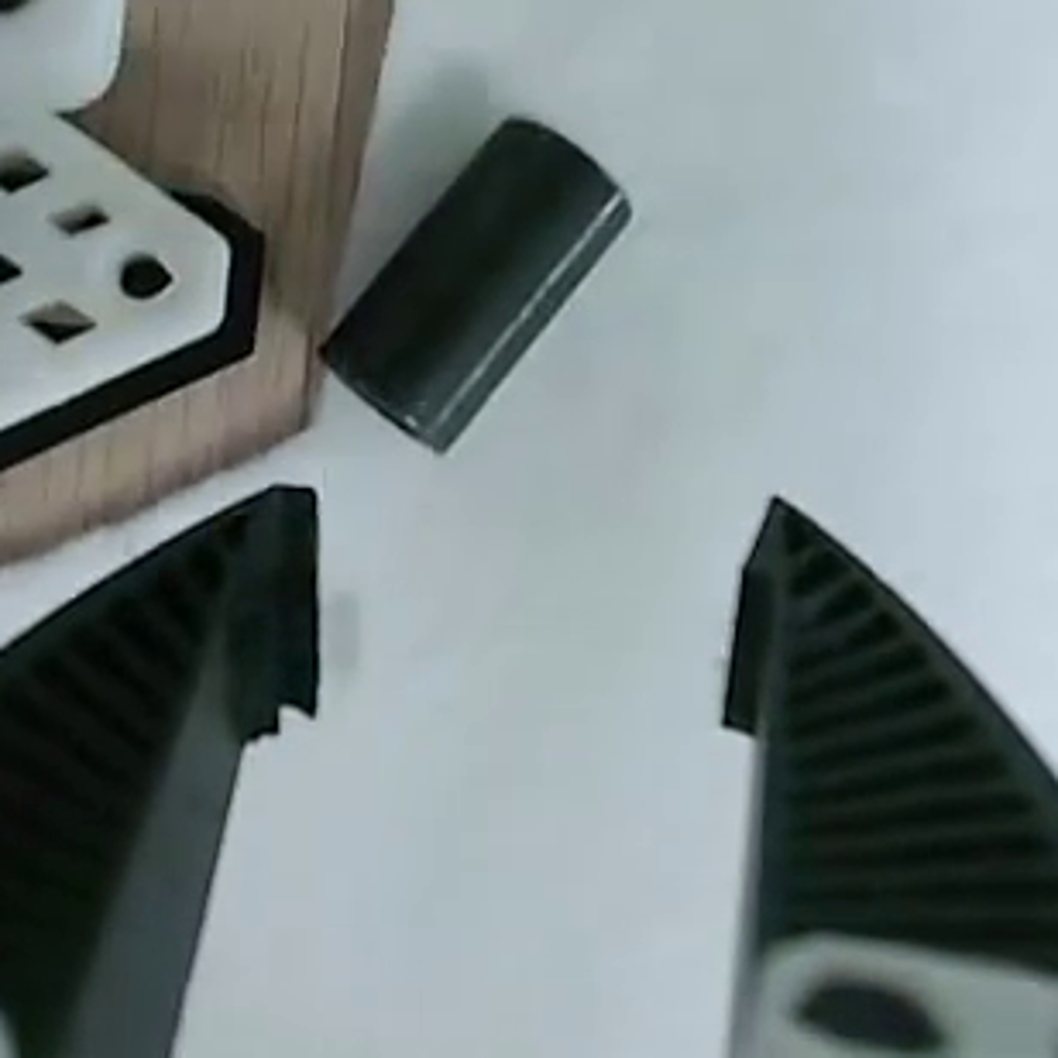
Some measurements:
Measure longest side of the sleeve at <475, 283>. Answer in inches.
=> 1.4
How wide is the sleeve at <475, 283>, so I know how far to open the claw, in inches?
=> 0.7
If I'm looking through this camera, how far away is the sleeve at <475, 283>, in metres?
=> 0.162
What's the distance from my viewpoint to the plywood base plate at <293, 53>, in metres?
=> 0.177
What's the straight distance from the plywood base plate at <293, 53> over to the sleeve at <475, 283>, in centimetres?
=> 3.7
